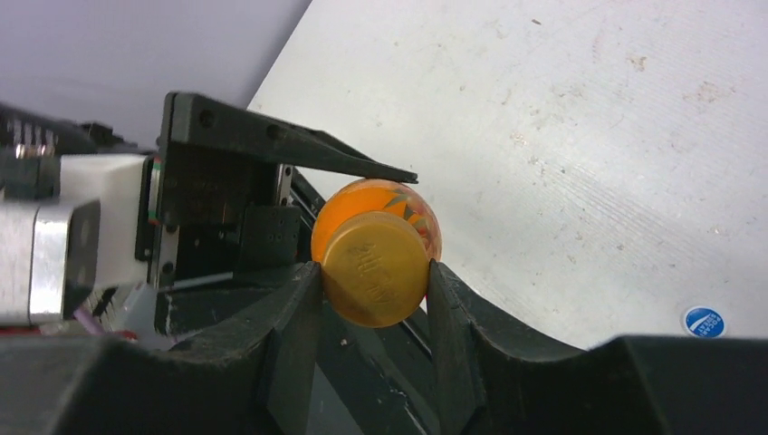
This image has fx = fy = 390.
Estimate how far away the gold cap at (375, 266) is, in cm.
13.6
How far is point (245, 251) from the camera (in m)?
0.221
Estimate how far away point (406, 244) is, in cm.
13.4
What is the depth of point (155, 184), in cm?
17.6
